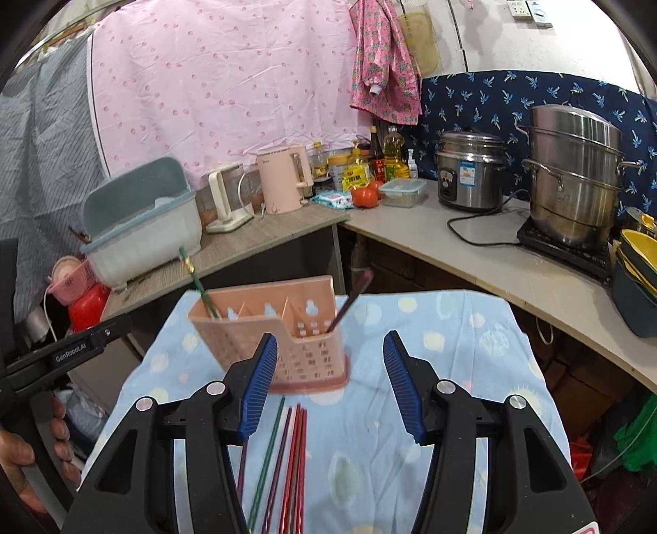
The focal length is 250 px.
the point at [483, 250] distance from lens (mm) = 525
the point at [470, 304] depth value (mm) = 395
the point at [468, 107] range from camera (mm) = 737
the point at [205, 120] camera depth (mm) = 721
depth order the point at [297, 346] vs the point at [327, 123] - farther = point at [327, 123]
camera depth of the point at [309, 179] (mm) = 834
